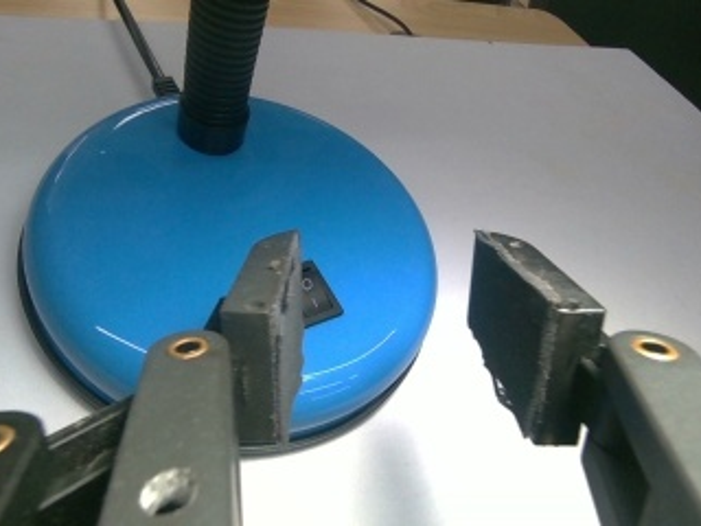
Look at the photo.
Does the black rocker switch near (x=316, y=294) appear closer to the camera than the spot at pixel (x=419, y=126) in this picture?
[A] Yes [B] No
[A]
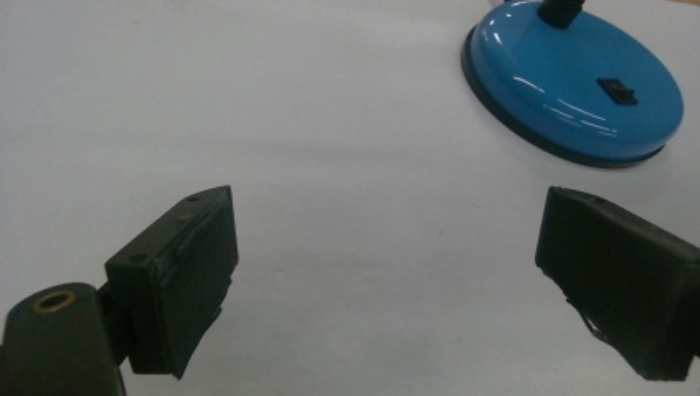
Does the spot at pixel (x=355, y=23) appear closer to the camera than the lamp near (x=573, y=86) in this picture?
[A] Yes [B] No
[B]
